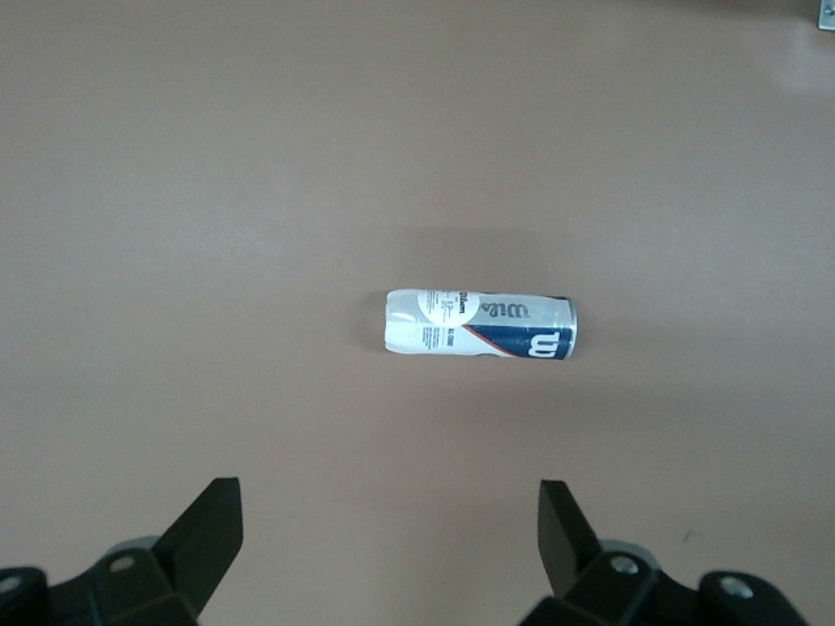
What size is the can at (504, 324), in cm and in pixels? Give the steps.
Real span ≈ 21.1 cm
Edges: (387, 320), (577, 327)
Apparent span = √((577 − 387)² + (327 − 320)²) = 190 px
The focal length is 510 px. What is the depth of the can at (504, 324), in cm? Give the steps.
Depth = focal length × real span ÷ apparent span = 510 × 21.1 ÷ 190 = 56.6 cm
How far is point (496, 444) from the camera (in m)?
0.65
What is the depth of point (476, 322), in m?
0.56
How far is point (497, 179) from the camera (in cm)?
61.5
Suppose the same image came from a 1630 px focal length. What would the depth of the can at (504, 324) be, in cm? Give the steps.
Depth = focal length × real span ÷ apparent span = 1630 × 21.1 ÷ 190 = 181.0 cm
